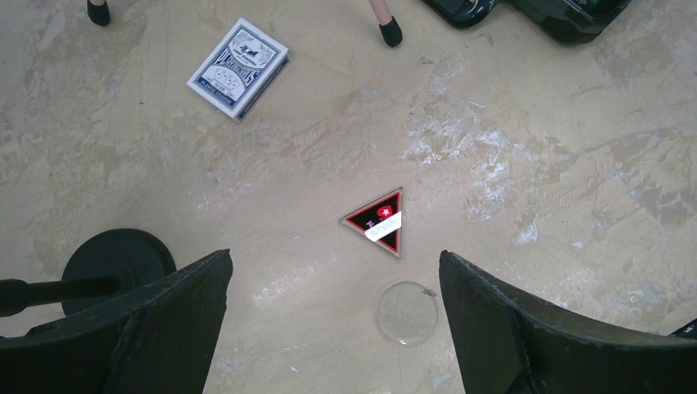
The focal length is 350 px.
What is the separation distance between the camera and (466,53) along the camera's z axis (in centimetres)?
37.1

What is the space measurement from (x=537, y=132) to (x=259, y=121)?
0.285 m

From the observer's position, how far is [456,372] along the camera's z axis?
324 millimetres

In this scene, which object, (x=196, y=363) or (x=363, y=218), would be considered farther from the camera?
(x=363, y=218)

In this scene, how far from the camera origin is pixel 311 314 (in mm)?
338

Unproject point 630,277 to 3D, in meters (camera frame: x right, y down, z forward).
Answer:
(0.262, 0.073, 0.330)

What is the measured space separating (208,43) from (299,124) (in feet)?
0.463

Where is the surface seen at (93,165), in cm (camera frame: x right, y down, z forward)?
(-27.7, -3.7, 37.0)

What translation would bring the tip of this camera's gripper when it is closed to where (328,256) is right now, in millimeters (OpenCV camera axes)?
(-17, 31, 197)

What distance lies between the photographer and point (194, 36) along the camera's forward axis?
0.388 m

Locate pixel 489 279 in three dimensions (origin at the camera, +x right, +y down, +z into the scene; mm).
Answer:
(42, 24, 108)

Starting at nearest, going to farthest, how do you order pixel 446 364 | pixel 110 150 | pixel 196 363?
pixel 196 363 < pixel 446 364 < pixel 110 150

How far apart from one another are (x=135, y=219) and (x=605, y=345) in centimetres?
40.3

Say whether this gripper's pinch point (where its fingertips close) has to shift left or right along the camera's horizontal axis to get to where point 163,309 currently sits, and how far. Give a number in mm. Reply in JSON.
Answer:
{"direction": "left", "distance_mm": 42}

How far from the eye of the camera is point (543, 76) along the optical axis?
1.193ft

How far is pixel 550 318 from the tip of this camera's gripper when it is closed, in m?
0.087

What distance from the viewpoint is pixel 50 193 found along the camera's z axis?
368mm

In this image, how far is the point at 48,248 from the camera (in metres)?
0.359

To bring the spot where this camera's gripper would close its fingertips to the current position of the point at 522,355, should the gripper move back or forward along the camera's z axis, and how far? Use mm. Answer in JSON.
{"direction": "back", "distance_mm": 70}

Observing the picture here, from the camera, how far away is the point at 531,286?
33.3cm

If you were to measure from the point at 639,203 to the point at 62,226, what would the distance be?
58.1cm

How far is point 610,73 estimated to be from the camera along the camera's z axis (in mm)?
361

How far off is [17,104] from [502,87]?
0.525 meters

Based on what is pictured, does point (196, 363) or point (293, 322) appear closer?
point (196, 363)

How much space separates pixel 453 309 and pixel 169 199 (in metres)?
0.327

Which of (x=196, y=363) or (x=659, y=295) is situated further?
(x=659, y=295)

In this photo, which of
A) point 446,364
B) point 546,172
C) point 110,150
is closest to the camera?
point 446,364
